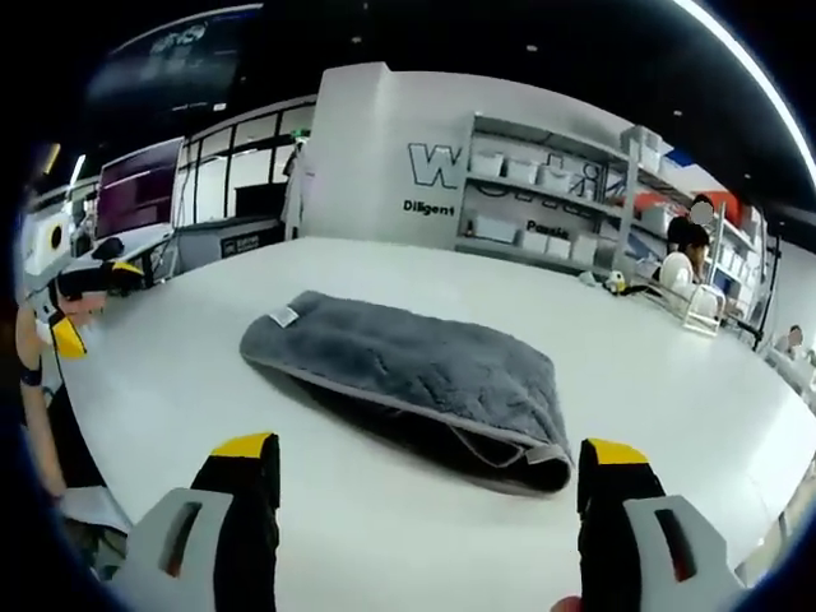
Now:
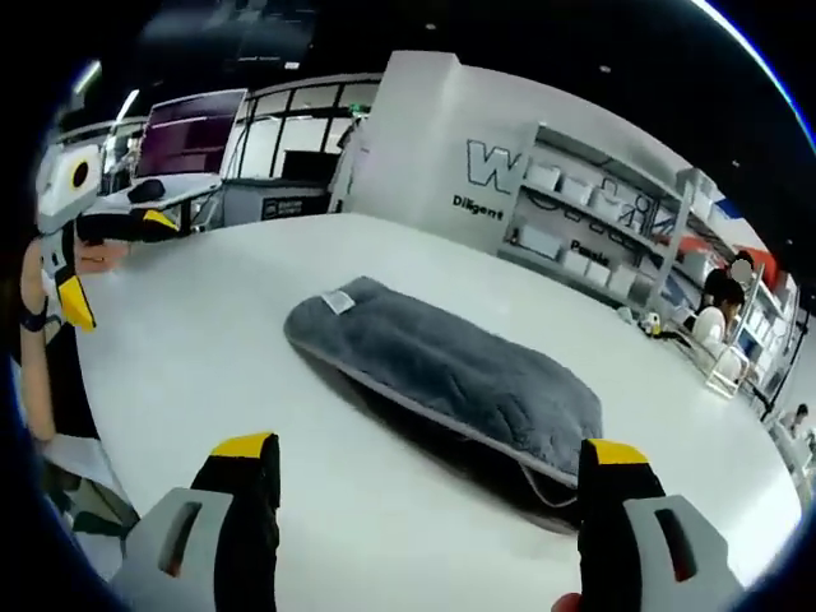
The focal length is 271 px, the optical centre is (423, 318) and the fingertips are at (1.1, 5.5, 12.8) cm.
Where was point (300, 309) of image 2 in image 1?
[250, 329]
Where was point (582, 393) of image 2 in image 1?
[523, 353]
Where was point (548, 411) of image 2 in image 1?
[474, 371]
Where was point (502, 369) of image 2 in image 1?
[432, 344]
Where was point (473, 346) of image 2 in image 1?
[407, 330]
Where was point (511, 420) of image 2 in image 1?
[431, 384]
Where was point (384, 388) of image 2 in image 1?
[320, 379]
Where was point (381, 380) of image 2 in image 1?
[318, 373]
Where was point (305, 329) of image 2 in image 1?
[255, 344]
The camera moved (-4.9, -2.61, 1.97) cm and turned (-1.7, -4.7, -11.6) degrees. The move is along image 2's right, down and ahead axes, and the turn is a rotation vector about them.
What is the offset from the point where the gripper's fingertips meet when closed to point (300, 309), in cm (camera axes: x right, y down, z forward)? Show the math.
In image 1: (250, 329)
Lens distortion: too large to triangulate
Depth ≈ 29.0 cm
Right of the camera ≈ -14.3 cm
Down from the camera ≈ -1.0 cm
Offset = (right, down, depth) - fingertips = (-14.3, -1.0, 29.0) - (1.1, 5.5, 12.8) = (-15.4, -6.5, 16.2) cm
Between the fingers? no
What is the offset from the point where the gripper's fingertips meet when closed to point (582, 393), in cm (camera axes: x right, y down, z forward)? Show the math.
In image 1: (523, 353)
Lens distortion: too large to triangulate
Depth ≈ 24.8 cm
Right of the camera ≈ 17.0 cm
Down from the camera ≈ 8.1 cm
Offset = (right, down, depth) - fingertips = (17.0, 8.1, 24.8) - (1.1, 5.5, 12.8) = (15.9, 2.6, 12.0) cm
Between the fingers? no
